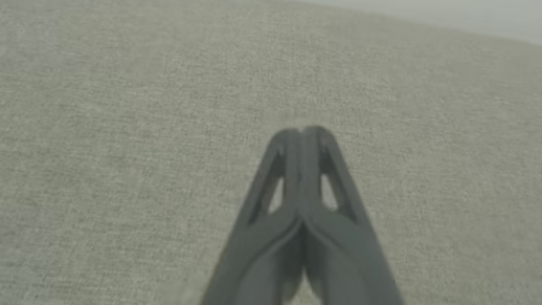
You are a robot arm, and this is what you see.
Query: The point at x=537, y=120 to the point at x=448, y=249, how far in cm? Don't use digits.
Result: fifteen centimetres
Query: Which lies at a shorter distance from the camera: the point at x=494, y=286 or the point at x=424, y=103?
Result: the point at x=494, y=286
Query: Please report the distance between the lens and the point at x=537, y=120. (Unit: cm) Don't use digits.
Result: thirty-three centimetres
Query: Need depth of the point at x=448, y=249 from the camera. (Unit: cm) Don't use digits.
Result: twenty-three centimetres
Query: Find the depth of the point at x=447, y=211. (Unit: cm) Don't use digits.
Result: twenty-five centimetres
